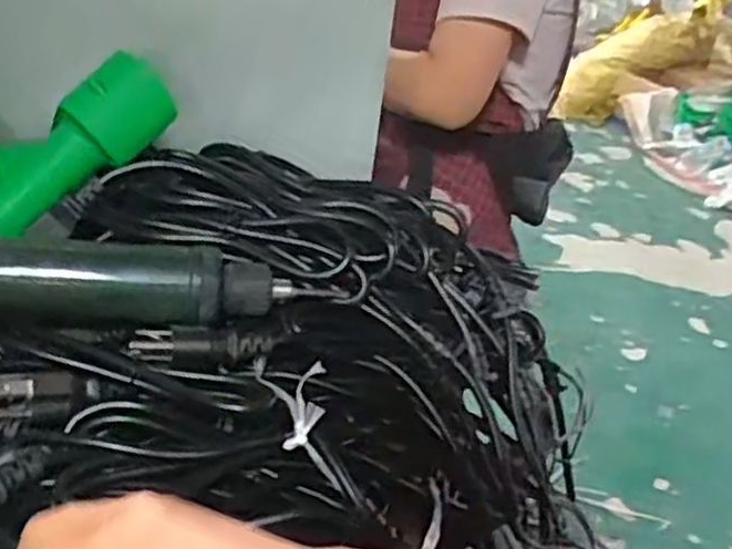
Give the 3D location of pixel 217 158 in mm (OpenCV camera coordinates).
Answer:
(-89, -69, 485)

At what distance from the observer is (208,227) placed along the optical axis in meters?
0.451

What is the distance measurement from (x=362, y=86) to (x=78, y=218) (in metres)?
0.237

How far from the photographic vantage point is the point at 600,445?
1680 millimetres

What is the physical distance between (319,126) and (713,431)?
4.837 feet

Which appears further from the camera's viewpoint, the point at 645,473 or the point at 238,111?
the point at 645,473

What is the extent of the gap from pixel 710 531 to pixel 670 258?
3.664ft

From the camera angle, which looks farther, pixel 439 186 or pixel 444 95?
pixel 439 186

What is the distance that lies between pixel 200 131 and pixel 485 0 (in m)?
0.550

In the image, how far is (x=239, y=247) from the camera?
45.0 cm

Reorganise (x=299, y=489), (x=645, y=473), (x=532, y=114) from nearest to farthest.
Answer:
1. (x=299, y=489)
2. (x=532, y=114)
3. (x=645, y=473)

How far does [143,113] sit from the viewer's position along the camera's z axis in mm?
468

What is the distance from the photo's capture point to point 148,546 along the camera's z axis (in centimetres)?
27.4

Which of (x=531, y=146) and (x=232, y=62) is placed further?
(x=531, y=146)

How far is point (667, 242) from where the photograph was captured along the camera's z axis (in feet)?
8.428

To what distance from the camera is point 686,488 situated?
1.611 meters

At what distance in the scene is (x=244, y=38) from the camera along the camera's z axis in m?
0.569

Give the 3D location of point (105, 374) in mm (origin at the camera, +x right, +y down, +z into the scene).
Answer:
(-126, 48, 387)

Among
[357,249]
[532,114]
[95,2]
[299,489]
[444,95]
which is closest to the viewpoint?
[299,489]

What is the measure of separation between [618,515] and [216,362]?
4.267 feet

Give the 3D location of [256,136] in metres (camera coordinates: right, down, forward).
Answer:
(-0.083, -0.103, 0.616)

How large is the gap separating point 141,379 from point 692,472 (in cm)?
150.8

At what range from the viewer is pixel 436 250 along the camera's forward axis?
1.569 ft
